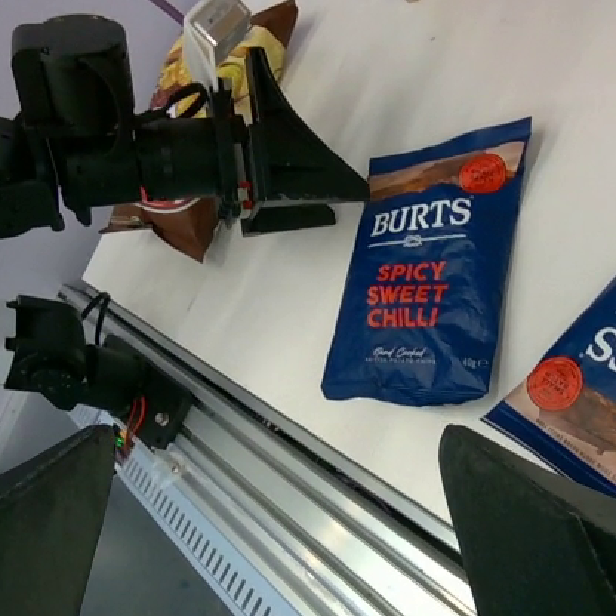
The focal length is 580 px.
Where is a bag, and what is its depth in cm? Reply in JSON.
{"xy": [421, 302], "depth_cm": 38.6}
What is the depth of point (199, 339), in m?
0.587
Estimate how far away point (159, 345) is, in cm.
63.9
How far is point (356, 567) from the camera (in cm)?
38.7
